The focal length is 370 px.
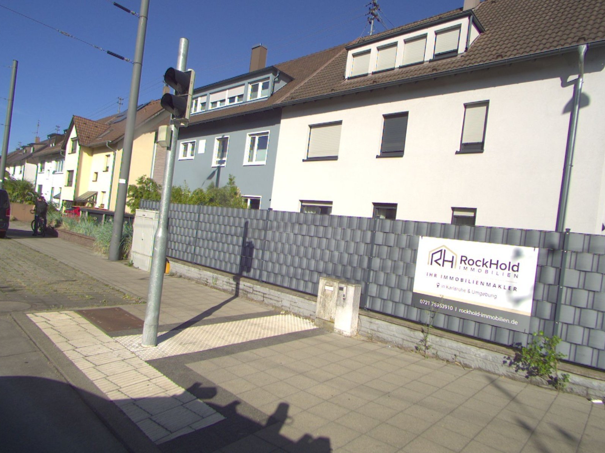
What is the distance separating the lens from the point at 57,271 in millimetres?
8906

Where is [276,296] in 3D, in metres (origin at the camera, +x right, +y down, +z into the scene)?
(-0.50, 1.30, 7.16)

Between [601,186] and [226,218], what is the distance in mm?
8678

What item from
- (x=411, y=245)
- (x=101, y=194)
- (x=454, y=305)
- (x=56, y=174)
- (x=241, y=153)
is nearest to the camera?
(x=454, y=305)

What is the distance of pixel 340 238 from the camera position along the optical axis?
6420mm

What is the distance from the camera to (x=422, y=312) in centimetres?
536

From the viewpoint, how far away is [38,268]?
29.5 feet

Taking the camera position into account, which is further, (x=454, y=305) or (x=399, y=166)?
(x=399, y=166)

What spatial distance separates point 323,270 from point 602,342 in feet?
12.7

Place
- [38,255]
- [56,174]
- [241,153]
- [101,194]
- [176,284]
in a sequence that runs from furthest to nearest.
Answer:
[56,174] → [101,194] → [241,153] → [38,255] → [176,284]

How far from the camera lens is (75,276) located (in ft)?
28.4

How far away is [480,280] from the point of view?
4.90m

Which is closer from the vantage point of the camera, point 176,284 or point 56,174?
point 176,284

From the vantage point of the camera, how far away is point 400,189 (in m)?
12.0

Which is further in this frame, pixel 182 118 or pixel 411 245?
pixel 411 245

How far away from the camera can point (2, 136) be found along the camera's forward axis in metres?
23.9

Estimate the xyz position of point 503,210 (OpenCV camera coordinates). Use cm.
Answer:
(535, -41, 999)

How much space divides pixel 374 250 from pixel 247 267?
3.01 m

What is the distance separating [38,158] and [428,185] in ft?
156

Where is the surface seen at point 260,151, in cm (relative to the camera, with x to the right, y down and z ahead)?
(-194, -332, 1735)

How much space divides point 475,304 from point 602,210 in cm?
721

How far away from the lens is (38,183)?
4268 centimetres

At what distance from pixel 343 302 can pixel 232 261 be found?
10.8 ft
